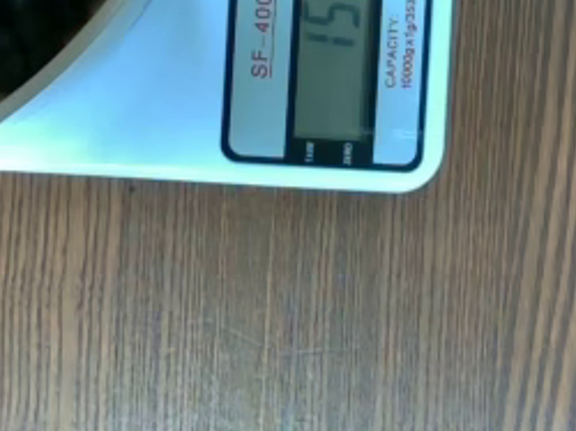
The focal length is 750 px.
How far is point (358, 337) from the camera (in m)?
0.222
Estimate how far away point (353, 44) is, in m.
0.202
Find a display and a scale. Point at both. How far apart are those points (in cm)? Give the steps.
Display: at (330, 116), depth ≈ 20.2 cm
Scale: at (268, 84), depth ≈ 19.9 cm
Offset across the image ≈ 1.9 cm
Depth offset = 20.2 - 19.9 = 0.3 cm
Straight-line distance = √(offset across the image² + depth offset²) = √(1.9² + 0.3²) = 1.9 cm
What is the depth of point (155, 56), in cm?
19.6
